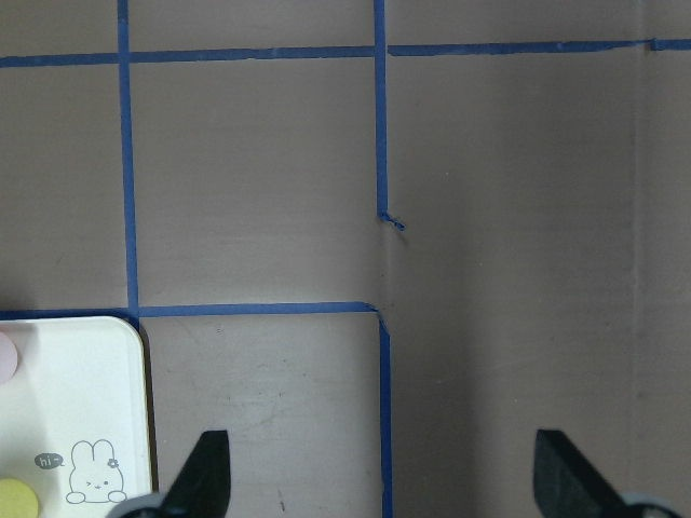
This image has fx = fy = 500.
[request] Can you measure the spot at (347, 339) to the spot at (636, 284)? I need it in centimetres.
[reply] About 28.1 cm.
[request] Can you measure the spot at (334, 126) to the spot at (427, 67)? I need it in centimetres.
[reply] About 10.3 cm.
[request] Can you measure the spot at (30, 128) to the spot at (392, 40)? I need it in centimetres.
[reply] About 35.1 cm.
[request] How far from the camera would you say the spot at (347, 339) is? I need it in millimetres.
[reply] Around 481 mm.
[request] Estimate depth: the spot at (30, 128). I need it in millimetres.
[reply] The depth is 473 mm.
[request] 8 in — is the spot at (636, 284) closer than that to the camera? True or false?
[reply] false
